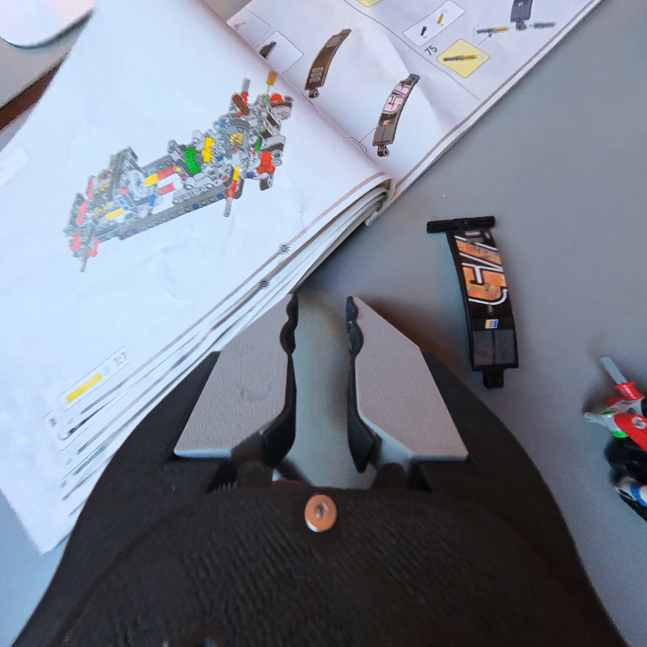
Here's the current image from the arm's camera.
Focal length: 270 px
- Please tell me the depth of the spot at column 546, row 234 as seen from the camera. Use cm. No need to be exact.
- 17 centimetres
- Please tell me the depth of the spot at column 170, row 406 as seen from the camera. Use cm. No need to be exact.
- 7 centimetres
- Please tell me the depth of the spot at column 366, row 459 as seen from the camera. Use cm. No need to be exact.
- 8 centimetres
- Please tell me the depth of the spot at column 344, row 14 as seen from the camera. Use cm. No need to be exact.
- 20 centimetres
